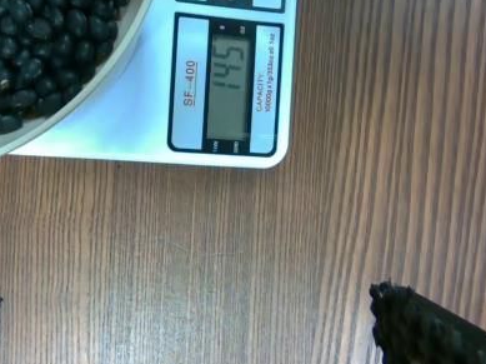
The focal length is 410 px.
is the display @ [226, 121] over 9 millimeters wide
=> Yes.
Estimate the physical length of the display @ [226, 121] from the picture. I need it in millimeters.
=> About 51 millimeters.
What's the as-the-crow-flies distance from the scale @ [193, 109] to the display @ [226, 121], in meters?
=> About 0.018 meters.
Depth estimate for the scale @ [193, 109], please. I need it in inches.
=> About 7.9 inches.
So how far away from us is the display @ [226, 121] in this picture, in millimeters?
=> About 202 millimeters.
